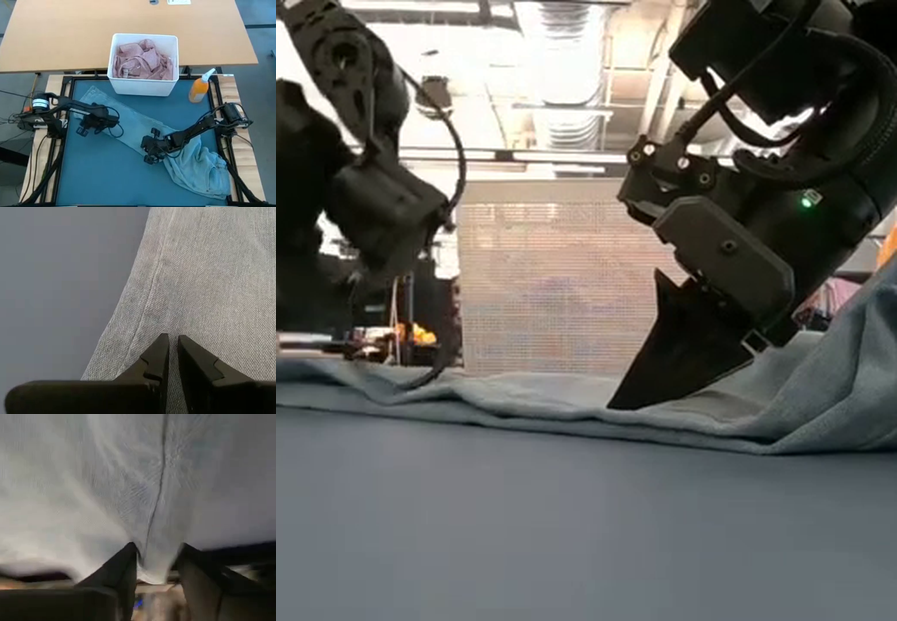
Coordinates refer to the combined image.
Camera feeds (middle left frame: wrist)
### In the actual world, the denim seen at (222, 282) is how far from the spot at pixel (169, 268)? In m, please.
Around 0.036 meters, point to point.

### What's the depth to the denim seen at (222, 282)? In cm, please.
Its depth is about 11.9 centimeters.

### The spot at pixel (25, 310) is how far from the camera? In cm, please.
I'd estimate 12.8 centimeters.

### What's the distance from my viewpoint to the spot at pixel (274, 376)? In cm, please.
Depth: 9.7 centimeters.

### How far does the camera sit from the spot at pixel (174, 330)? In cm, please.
Close to 11.2 centimeters.

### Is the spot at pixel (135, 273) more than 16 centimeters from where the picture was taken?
No.

